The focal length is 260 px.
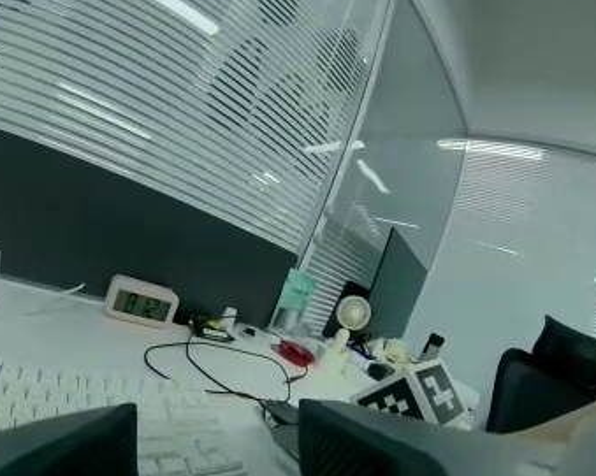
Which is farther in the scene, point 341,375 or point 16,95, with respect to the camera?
point 341,375

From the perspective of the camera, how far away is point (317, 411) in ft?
0.267

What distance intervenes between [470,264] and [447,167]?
25.57 inches

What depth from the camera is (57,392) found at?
144 mm

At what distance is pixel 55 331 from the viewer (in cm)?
25.8

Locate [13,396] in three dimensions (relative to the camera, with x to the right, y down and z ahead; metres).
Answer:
(-0.222, 0.123, 0.109)

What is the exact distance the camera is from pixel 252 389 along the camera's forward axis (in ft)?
1.315

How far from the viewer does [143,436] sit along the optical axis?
6.39 inches

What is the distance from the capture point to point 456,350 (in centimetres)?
162.6

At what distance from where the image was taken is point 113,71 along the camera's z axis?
1.342 ft

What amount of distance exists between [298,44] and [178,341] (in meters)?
0.867

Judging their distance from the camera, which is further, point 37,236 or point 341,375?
point 341,375

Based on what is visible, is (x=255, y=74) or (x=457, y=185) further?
(x=457, y=185)

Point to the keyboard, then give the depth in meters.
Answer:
[0,403], 0.096 meters

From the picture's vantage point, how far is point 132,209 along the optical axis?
43.4cm

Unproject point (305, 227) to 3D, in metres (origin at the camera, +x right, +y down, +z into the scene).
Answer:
(0.023, -0.034, 0.879)

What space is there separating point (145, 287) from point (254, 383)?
273mm

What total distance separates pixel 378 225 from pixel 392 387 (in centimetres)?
100.8
